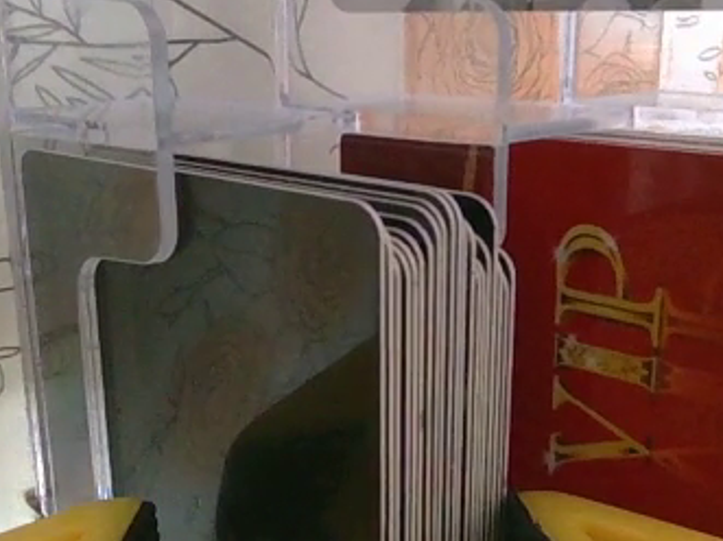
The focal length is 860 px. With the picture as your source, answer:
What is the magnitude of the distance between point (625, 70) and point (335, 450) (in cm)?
13.5

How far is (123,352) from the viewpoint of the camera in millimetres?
98

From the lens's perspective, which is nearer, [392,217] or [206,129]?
[392,217]

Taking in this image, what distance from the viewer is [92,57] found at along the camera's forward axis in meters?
0.11

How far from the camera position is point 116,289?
0.10 meters

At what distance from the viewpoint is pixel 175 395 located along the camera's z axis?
93mm

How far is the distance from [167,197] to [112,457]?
38mm

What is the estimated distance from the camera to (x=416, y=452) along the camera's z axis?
7.9 cm

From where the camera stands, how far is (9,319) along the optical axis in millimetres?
108

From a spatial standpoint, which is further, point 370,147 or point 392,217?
point 370,147

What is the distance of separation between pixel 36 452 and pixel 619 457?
0.07 m

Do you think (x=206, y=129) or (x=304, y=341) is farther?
(x=206, y=129)

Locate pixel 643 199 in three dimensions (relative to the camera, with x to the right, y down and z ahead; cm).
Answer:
(2.7, -0.7, 8.4)

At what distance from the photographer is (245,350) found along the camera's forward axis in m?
0.08

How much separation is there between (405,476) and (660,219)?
0.114 ft

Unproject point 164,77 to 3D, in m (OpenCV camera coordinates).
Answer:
(-0.027, -0.027, 0.115)

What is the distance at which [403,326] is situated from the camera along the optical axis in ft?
0.24

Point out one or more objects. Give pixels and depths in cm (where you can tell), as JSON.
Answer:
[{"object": "dark grey cards", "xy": [247, 428], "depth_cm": 8.7}, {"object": "clear box", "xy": [64, 14]}]
